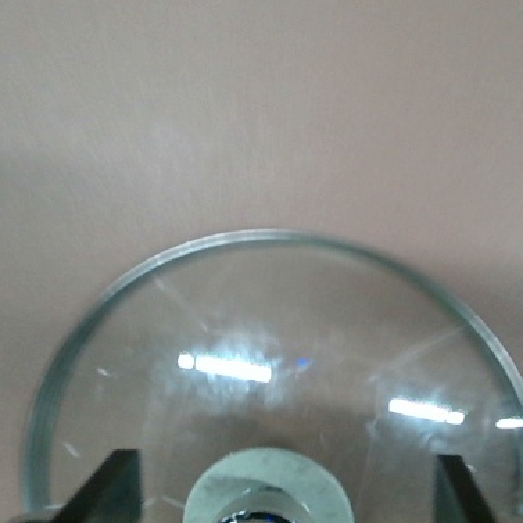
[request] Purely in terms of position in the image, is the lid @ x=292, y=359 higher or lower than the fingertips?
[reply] higher
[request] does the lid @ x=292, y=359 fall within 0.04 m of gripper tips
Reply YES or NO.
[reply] NO
